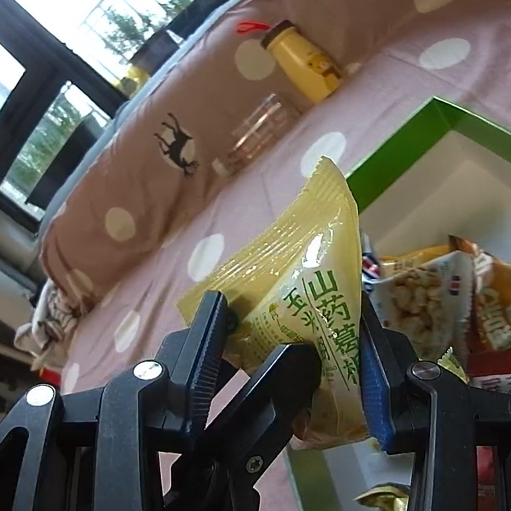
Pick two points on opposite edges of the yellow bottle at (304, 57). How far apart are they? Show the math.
Physical span ≈ 6.3 cm
Edges: (286, 74), (317, 47)
Span in the image = √((317 - 286)² + (74 - 47)²) = 41 px
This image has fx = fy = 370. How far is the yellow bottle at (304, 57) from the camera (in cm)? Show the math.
Distance from the camera = focal length × physical span / span in the image = 370 × 6.3 / 41 = 56.9 cm
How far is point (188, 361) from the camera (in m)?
0.08
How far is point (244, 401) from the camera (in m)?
0.09
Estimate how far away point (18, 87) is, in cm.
103.5
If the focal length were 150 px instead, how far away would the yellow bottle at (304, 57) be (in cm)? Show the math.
Distance from the camera = focal length × physical span / span in the image = 150 × 6.3 / 41 = 23.0 cm
